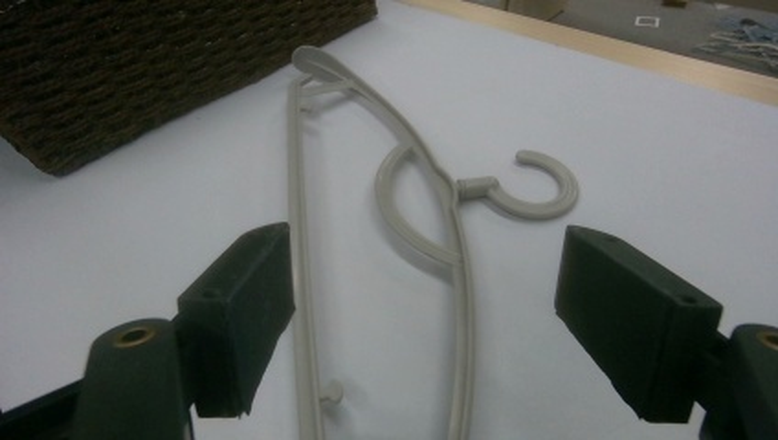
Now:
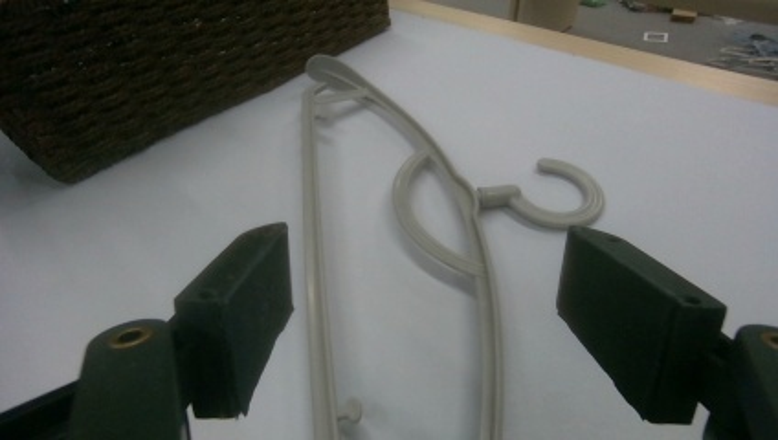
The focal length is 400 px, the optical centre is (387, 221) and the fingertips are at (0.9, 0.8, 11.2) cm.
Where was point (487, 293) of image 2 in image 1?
[463, 281]
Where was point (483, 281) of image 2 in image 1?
[459, 270]
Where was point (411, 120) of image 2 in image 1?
[395, 112]
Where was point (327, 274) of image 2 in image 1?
[312, 263]
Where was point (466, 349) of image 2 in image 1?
[442, 334]
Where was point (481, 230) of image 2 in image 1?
[460, 220]
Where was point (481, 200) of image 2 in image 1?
[460, 192]
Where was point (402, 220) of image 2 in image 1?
[384, 212]
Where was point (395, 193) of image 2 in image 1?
[378, 185]
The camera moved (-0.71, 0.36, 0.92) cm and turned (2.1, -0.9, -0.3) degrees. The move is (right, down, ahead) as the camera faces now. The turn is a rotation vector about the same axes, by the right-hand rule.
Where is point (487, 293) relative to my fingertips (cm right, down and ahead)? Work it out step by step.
In image 1: (463, 281)
Lens distortion: small
Corrected for the turn = (463, 281) rotated by (-2.1, 0.9, 0.3) degrees = (470, 297)
Shift in x = 470 - 487 = -17 px
Pixels from centre = 470 - 387 = 83 px
Depth = (focal length · move right - pixels from centre · move ahead) / shift = (400 · (-0.71) - 83 · 0.92) / (-17) = (-284 - 76.36) / (-17) = -360.36 / (-17) = 21.2 cm
Right of the camera = (x - centre x) · depth / focal length = (487 - 387) · 21.2 / 400 = 5.3 cm
Down from the camera = (y - centre y) · depth / focal length = (293 - 221) · 21.2 / 400 = 3.8 cm
Offset = (right, down, depth) - fingertips = (5.3, 3.8, 21.2) - (0.9, 0.8, 11.2) = (4.4, 3.0, 10.0) cm
Is that point where the fingertips would close? no
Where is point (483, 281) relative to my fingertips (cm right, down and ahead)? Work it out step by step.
In image 1: (459, 270)
Lens distortion: small
Corrected for the turn = (459, 270) rotated by (-2.1, 0.9, 0.3) degrees = (466, 286)
Shift in x = 466 - 483 = -17 px
Pixels from centre = 466 - 387 = 79 px
Depth = (focal length · move right - pixels from centre · move ahead) / shift = (400 · (-0.71) - 79 · 0.92) / (-17) = (-284 - 72.68) / (-17) = -356.68 / (-17) = 21.0 cm
Right of the camera = (x - centre x) · depth / focal length = (483 - 387) · 21.0 / 400 = 5.0 cm
Down from the camera = (y - centre y) · depth / focal length = (281 - 221) · 21.0 / 400 = 3.1 cm
Offset = (right, down, depth) - fingertips = (5.0, 3.1, 21.0) - (0.9, 0.8, 11.2) = (4.1, 2.3, 9.8) cm
Is that point where the fingertips would close? no
